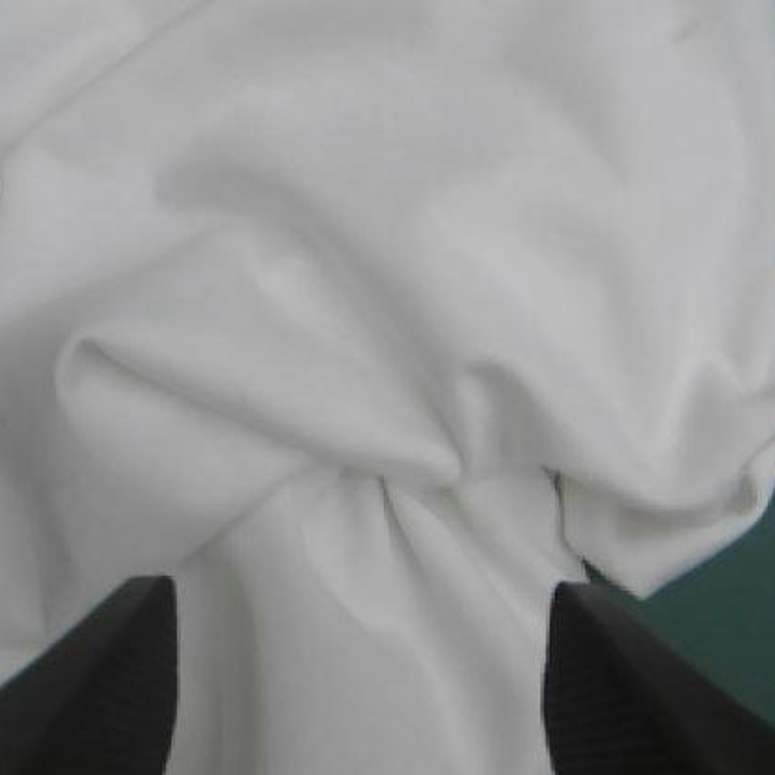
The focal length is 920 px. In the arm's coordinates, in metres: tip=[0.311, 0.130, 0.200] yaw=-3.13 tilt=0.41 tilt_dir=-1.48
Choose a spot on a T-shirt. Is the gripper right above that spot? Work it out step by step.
T-shirt: at (317, 336)
Going straight down, the gripper lands at: (369, 549)
Error right in the picture ≈ -0.013 m
Error up in the picture ≈ 0.052 m
Picture right, in the arm's axes = (cos(yaw), sin(yaw)) = (cos(-3.13), sin(-3.13)) = (-1.000, -0.012)
Picture up, in the arm's axes = (-sin(yaw), cos(yaw)) = (0.012, -1.000)
Move = error right × picture right + error up × picture up = -0.013 × (-1.000, -0.012) + 0.052 × (0.012, -1.000) = (0.014, -0.052) m
Target = tip + move = (0.311, 0.130) + (0.014, -0.052) = (0.325, 0.078) m
Length of the move = √(0.014² + (-0.052)²) = 0.054 m
Lined up (within 0.02 m)? 0.054 ≥ 0.02, so no
